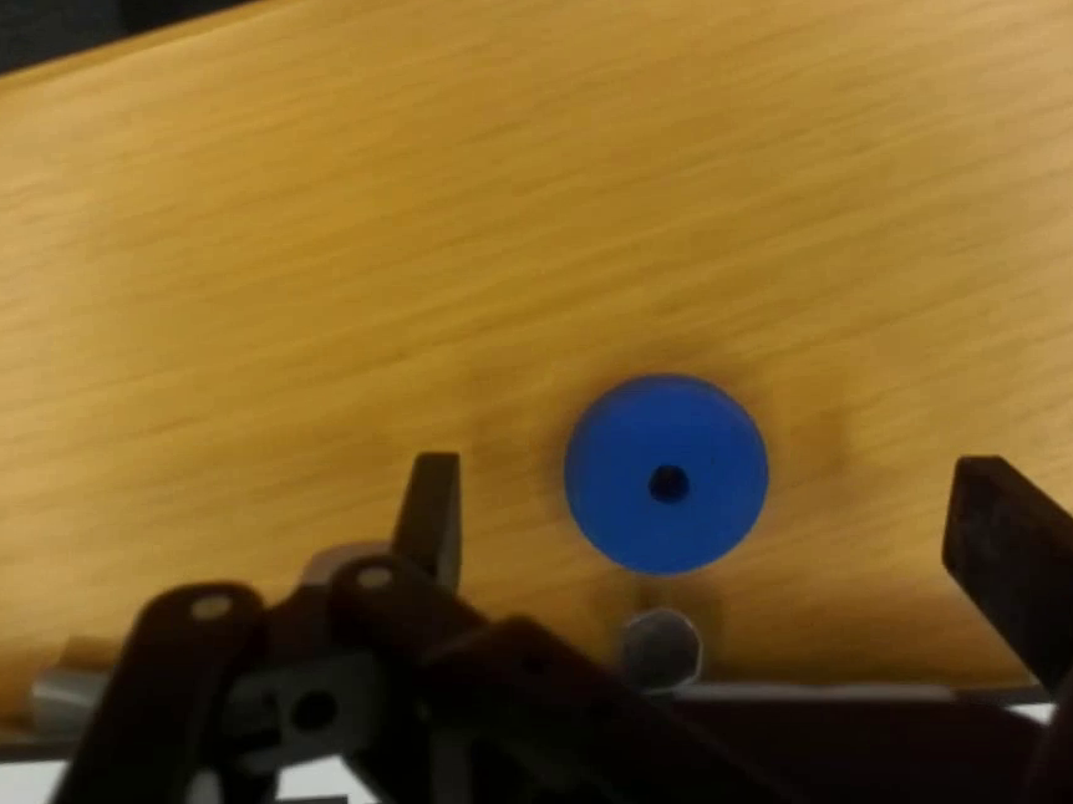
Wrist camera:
A grasp on the blue disc at (624, 443) requires a jaw opening of about 3.8 centimetres.
